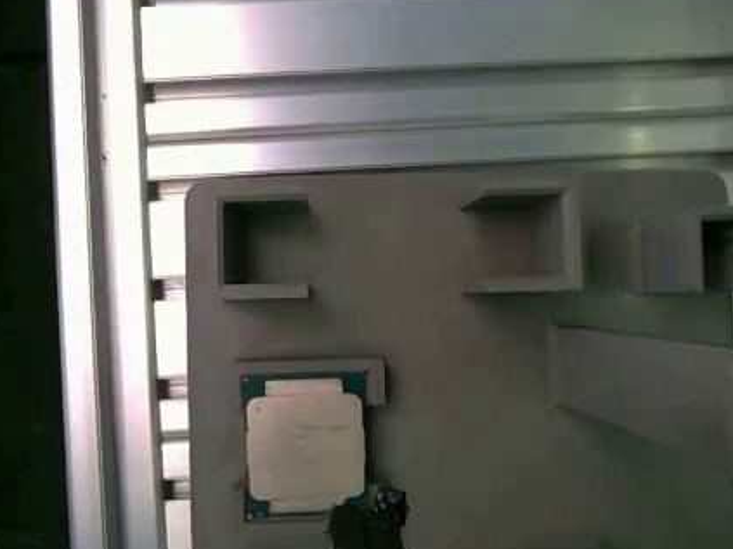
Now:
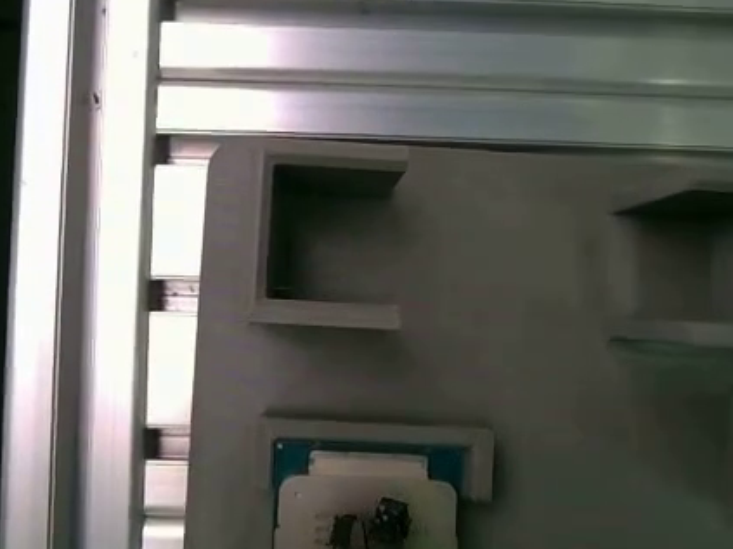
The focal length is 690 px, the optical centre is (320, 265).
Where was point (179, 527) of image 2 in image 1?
[185, 443]
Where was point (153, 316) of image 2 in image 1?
[156, 304]
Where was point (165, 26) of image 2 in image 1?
[147, 107]
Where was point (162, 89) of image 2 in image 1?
[149, 150]
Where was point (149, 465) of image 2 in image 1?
[162, 403]
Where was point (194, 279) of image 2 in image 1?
[182, 277]
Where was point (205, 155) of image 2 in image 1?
[182, 190]
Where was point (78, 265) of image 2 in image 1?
[103, 273]
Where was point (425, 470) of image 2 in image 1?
[340, 387]
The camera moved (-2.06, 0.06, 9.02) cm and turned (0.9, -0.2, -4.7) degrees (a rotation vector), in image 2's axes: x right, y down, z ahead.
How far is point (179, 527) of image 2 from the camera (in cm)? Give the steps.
Same point in image 1: (185, 443)
Lens distortion: small
Without the rotation = (185, 443) rotated by (-0.9, 0.2, 4.7) degrees = (172, 443)
Parallax in y = 443 - 527 = -84 px
Pixels from centre = 443 - 265 = 178 px
Depth = (focal length * move down - pixels from centre * move ahead) / parallax = (690 * 0.06 - 178 * 9.02) / (-84) = (41.4 - 1605.56) / (-84) = -1564.16 / (-84) = 18.6 cm
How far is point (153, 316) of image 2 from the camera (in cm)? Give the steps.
Same point in image 1: (156, 304)
Lens distortion: small
Without the rotation = (156, 304) rotated by (-0.9, 0.2, 4.7) degrees = (155, 301)
Parallax in y = 301 - 316 = -15 px
Pixels from centre = 301 - 265 = 36 px
Depth = (focal length * move down - pixels from centre * move ahead) / parallax = (690 * 0.06 - 36 * 9.02) / (-15) = (41.4 - 324.72) / (-15) = -283.32 / (-15) = 18.9 cm
